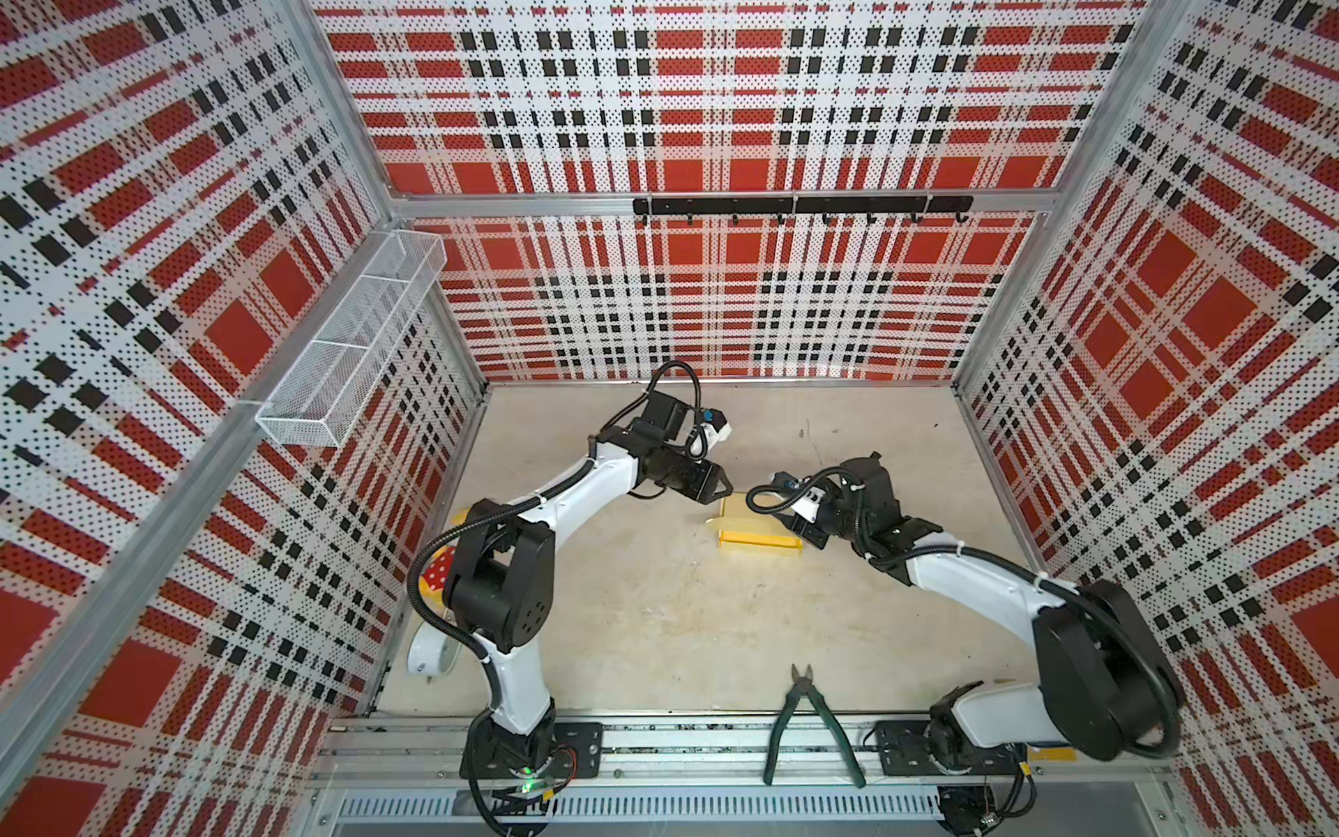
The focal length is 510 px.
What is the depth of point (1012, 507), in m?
1.07
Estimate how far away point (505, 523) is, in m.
0.52
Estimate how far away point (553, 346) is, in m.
1.21
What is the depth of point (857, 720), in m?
0.78
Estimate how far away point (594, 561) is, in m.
0.94
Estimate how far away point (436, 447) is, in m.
1.10
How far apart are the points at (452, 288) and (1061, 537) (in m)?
1.29
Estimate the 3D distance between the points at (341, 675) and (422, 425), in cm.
46.7
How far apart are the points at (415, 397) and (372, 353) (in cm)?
33.7
